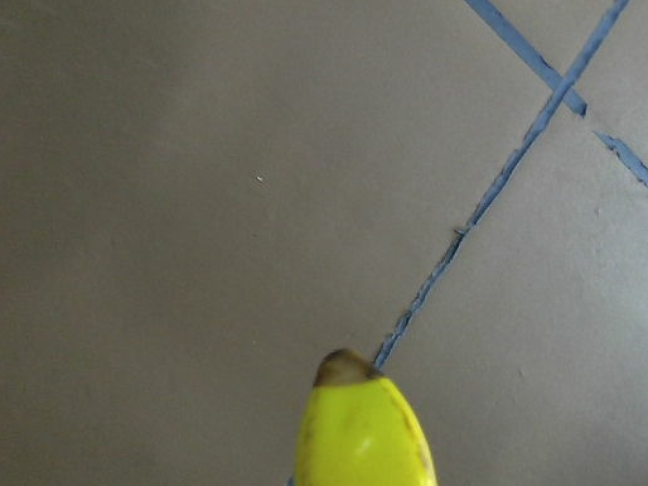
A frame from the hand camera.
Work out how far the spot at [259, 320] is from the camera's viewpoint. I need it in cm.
About 34.7 centimetres.
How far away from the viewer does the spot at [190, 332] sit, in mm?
Depth: 335 millimetres.
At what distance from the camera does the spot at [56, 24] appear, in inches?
Looks like 11.0 inches.
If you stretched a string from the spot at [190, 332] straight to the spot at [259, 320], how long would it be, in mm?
Around 40 millimetres.
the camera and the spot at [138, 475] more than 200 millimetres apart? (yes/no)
yes
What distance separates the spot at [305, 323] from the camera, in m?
Somewhere near 0.357 metres.
